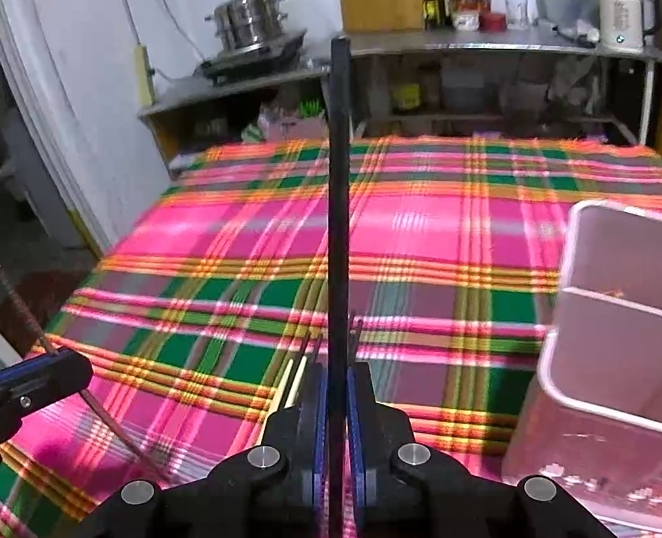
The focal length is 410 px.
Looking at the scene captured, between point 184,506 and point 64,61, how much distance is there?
54.75 inches

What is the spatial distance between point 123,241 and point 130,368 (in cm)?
24.8

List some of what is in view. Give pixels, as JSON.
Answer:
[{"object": "black chopstick", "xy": [338, 201]}]

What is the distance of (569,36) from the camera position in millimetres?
994

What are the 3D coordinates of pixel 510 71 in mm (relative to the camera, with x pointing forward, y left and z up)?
(1281, -668, 738)

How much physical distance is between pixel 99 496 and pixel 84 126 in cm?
124.4

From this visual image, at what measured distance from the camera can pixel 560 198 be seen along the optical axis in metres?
0.40

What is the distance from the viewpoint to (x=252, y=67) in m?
1.17

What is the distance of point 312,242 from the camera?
0.41 meters

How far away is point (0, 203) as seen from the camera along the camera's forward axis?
7.856ft

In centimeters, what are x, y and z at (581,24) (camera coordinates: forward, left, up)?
(97.2, -82.9, 81.5)

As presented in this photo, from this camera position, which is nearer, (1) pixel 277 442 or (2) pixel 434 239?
(1) pixel 277 442

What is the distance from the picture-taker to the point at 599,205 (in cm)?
16.4

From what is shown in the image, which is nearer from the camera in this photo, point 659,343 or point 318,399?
point 318,399

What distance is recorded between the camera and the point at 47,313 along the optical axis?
5.262 ft

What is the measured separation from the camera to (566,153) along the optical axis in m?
0.47

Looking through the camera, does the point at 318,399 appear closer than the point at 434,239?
Yes

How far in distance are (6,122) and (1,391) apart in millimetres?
2017
